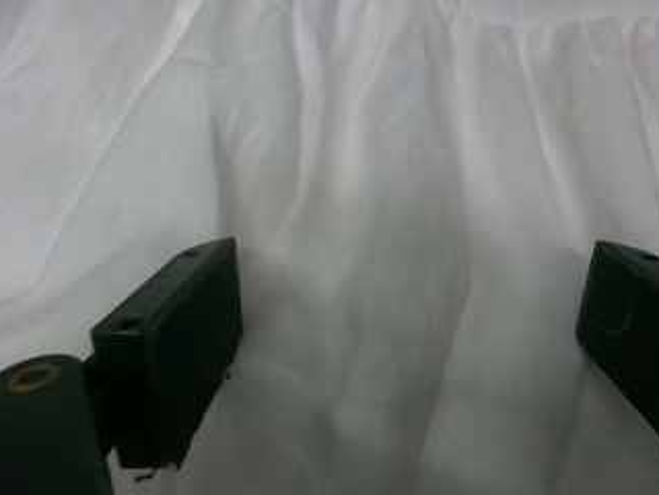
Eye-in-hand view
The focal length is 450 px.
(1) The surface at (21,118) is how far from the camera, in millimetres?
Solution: It's roughly 171 mm from the lens.
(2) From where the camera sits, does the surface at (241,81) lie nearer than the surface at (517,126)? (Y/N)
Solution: N
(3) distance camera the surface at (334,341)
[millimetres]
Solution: Maybe 106 mm.
